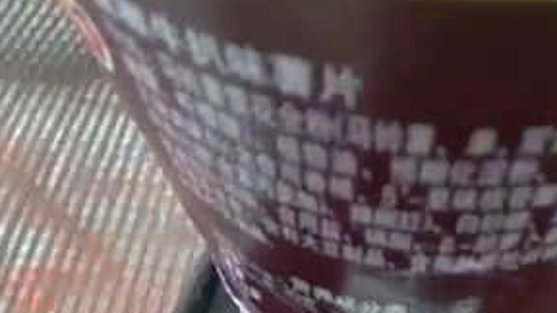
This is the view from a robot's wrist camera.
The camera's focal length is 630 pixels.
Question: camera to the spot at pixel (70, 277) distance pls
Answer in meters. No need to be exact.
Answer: It's about 0.42 meters away.

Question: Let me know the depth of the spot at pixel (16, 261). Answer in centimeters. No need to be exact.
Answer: It's roughly 43 centimeters from the lens.

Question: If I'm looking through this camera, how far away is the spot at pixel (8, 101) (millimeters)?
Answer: 502 millimeters.

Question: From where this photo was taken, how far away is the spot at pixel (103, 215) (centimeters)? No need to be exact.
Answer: It's 45 centimeters away.

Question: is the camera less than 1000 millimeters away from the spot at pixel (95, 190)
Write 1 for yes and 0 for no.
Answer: 1

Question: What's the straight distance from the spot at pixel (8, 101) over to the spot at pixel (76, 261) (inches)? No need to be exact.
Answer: About 6 inches.

